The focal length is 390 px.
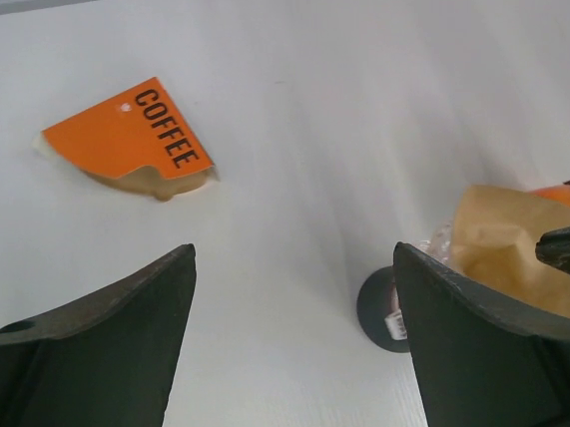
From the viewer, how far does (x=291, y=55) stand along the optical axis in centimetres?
50.5

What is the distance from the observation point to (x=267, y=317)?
0.410m

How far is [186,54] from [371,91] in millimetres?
242

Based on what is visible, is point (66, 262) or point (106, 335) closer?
point (106, 335)

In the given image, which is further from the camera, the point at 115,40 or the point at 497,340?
the point at 115,40

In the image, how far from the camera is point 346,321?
413mm

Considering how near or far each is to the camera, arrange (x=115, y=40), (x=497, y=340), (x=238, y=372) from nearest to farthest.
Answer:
(x=497, y=340) < (x=238, y=372) < (x=115, y=40)

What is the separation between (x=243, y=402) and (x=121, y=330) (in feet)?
1.102

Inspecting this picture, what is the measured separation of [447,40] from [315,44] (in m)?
0.187

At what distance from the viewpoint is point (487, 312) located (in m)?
0.082

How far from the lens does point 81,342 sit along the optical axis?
0.243ft

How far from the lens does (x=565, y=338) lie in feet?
0.199

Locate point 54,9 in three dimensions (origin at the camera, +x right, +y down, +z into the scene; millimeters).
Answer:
(-296, -263, 504)

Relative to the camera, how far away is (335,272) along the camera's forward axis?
0.427 m

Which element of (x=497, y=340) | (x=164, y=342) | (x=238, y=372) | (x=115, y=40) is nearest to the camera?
(x=497, y=340)

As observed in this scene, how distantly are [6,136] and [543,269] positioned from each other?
1.763 ft

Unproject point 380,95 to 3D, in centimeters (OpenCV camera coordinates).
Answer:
(12.4, -15.3, 49.5)

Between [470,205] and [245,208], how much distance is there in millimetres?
266

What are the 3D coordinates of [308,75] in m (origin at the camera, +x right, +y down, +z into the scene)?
(0.031, -0.178, 0.497)

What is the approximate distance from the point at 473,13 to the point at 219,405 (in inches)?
23.89

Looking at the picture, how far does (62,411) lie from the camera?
0.070 m

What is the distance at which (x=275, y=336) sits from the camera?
1.328 ft
